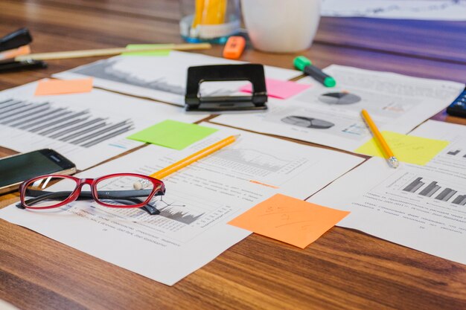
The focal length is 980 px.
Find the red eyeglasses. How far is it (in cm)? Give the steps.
Location: (98, 192)
Edges: (19, 191), (164, 191)
Size in the image = 164 - 19 = 145 px
True size ~ 14.3 cm
Depth = focal length * true size / size in the image = 980 * 14.3 / 145 = 96.6 cm
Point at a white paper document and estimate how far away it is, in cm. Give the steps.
Location: (348, 105)
Edges: (212, 120), (460, 91)
Size in the image = sqrt((460 - 212)**2 + (120 - 91)**2) = 250 px
True size ~ 30.7 cm
Depth = focal length * true size / size in the image = 980 * 30.7 / 250 = 120.3 cm
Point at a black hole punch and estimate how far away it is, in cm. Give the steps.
Location: (222, 76)
Edges: (186, 90), (265, 86)
Size in the image = sqrt((265 - 186)**2 + (90 - 86)**2) = 79 px
True size ~ 9.7 cm
Depth = focal length * true size / size in the image = 980 * 9.7 / 79 = 120.3 cm
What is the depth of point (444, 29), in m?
1.554
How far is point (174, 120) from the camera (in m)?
1.179
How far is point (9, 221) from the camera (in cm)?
95.0
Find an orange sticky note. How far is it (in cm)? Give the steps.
Location: (289, 219)
Edges: (230, 221), (346, 215)
Size in the image = sqrt((346 - 230)**2 + (221 - 215)**2) = 116 px
True size ~ 11.1 cm
Depth = focal length * true size / size in the image = 980 * 11.1 / 116 = 93.8 cm
